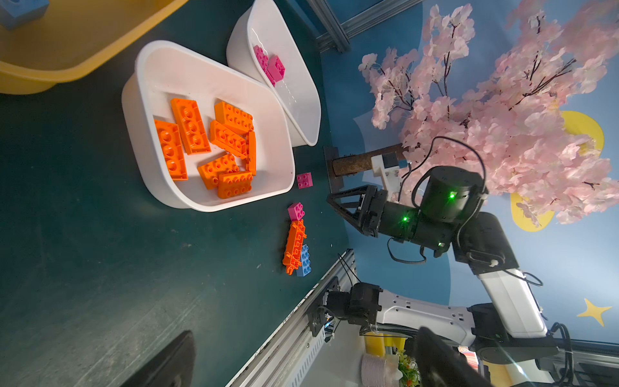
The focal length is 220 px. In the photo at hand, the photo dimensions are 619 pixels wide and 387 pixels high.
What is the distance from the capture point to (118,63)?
0.227 m

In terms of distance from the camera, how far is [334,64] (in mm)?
765

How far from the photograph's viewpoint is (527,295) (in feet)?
1.120

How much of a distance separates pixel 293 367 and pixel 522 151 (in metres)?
0.620

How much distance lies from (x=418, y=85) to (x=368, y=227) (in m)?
0.370

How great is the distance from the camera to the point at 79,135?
19.6 centimetres

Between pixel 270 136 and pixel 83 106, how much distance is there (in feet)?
0.800

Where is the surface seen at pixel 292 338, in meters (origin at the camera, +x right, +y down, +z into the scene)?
(-0.029, 0.244, 0.454)

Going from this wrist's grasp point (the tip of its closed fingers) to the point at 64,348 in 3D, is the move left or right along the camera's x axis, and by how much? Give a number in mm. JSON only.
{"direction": "left", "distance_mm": 198}

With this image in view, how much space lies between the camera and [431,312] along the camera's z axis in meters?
0.476

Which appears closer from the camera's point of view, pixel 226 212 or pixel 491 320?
pixel 226 212

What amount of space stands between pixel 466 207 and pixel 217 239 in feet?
1.176

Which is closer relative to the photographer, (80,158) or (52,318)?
(52,318)

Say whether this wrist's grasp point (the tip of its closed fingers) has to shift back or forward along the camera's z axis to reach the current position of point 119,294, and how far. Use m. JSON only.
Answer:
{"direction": "forward", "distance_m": 0.116}

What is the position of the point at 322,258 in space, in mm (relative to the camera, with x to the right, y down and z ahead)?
(45, 121, 617)

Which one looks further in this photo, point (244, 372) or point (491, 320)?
point (491, 320)

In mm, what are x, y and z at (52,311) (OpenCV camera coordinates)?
(-204, 72, 172)

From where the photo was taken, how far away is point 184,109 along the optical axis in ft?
0.887

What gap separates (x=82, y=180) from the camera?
195 mm

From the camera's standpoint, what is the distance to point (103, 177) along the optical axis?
0.681 feet

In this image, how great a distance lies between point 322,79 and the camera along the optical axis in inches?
29.95

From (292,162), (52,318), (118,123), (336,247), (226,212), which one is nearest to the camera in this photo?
(52,318)

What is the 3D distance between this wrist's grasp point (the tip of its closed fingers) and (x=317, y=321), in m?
0.475

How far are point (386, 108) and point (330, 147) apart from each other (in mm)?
231

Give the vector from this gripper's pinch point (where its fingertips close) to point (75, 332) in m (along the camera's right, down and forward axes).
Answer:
(-0.195, 0.043, 0.088)

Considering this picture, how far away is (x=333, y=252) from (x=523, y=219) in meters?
0.557

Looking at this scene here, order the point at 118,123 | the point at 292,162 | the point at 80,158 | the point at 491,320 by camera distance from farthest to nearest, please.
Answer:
the point at 491,320 → the point at 292,162 → the point at 118,123 → the point at 80,158
